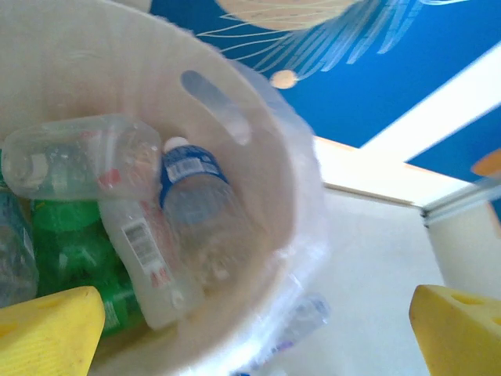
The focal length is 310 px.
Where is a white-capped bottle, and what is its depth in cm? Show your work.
Pixel: (204, 213)
Edge pixels: (170, 223), (235, 196)
Size in pixels = sqrt((235 - 170)^2 + (223 - 196)^2) = 70 px
Actual size ≈ 6.1 cm
Distance from the camera = focal length * actual size / size in pixels = 310 * 6.1 / 70 = 27.0 cm
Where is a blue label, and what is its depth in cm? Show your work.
Pixel: (186, 160)
Edge pixels: (161, 180), (215, 160)
Size in pixels = sqrt((215 - 161)^2 + (180 - 160)^2) = 58 px
Actual size ≈ 5.3 cm
Distance from the camera = focal length * actual size / size in pixels = 310 * 5.3 / 58 = 28.3 cm
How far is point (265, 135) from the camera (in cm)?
25.5
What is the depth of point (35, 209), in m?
0.26
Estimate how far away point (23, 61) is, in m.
0.24
